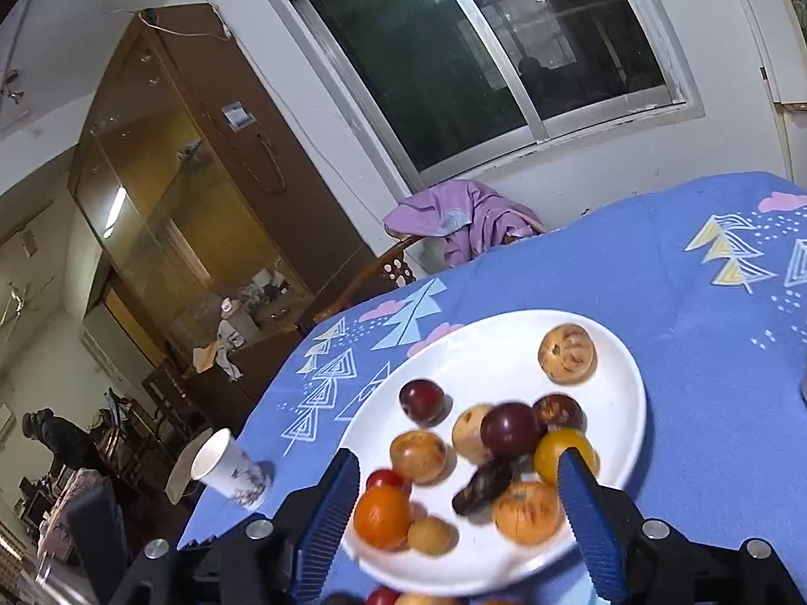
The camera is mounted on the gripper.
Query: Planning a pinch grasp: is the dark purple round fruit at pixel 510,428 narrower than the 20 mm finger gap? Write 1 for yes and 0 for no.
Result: 0
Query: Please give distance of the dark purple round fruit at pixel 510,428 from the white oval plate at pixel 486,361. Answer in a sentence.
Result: The actual distance between the dark purple round fruit at pixel 510,428 and the white oval plate at pixel 486,361 is close to 137 mm.
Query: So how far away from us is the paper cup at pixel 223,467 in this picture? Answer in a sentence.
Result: The camera is separated from the paper cup at pixel 223,467 by 348 mm.
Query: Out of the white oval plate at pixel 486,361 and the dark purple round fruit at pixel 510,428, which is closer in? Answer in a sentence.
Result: Of the two, the white oval plate at pixel 486,361 and the dark purple round fruit at pixel 510,428, the one nearest the camera is the dark purple round fruit.
